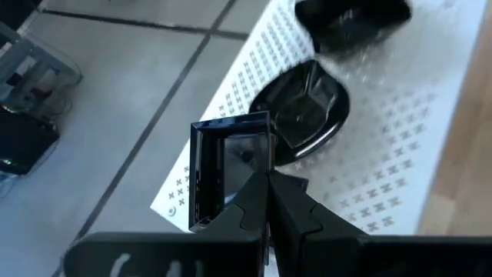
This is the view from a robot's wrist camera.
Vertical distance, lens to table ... 20.9 cm
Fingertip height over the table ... 10.4 cm
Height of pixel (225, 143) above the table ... 10.3 cm
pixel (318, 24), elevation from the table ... 3.2 cm
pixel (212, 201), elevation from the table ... 9.6 cm
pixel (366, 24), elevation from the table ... 2.8 cm
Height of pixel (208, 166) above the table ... 10.4 cm
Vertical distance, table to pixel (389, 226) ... 0.0 cm
